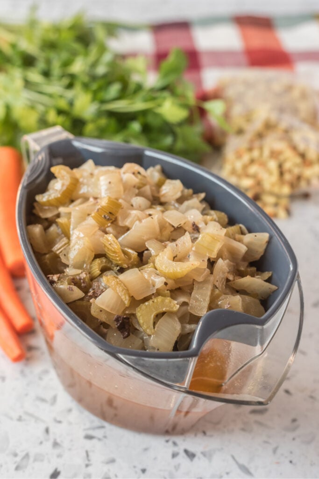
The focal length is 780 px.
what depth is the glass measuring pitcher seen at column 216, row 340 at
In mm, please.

347 mm.

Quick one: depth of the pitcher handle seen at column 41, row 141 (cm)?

45.4 cm.

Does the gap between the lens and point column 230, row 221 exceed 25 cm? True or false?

True.

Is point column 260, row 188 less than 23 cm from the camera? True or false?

False.

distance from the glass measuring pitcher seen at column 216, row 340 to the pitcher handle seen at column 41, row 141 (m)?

0.176 m.

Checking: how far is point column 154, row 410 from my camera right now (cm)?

37.8 cm.

